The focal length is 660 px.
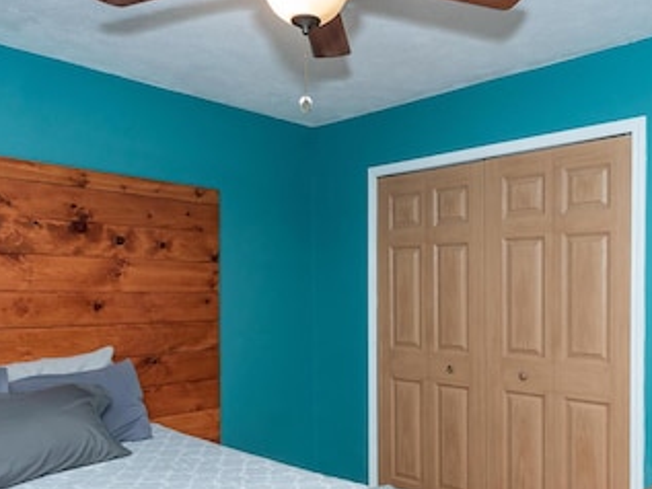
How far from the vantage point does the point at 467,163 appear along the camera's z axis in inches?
141

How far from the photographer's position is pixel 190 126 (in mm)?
3737

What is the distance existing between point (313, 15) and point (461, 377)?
2492 millimetres

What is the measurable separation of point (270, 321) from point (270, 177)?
902 millimetres

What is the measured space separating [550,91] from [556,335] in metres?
1.21

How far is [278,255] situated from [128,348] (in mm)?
1171

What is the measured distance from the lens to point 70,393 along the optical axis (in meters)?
2.58

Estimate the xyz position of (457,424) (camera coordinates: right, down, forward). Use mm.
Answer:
(734, 1002, 3595)

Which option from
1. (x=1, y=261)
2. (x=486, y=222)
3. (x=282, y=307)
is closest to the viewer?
(x=1, y=261)

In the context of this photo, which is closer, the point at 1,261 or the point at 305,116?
the point at 1,261

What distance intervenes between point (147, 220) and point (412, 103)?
1.66 m

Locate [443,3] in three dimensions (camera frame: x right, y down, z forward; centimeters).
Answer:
(46, -93, 258)

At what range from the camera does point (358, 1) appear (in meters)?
2.56

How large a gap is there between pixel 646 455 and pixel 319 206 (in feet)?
7.95

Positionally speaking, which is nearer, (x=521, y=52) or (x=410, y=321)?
(x=521, y=52)

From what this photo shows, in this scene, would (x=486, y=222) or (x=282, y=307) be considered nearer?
(x=486, y=222)

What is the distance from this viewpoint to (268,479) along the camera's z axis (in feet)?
7.58

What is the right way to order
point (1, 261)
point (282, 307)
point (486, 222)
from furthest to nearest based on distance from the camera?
point (282, 307), point (486, 222), point (1, 261)

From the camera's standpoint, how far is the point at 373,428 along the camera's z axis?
158 inches

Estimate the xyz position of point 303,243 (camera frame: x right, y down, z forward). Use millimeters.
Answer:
(-146, -2, 4327)

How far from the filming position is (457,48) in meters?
3.02

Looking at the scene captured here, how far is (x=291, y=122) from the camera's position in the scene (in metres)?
4.30

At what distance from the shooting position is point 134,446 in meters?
2.76
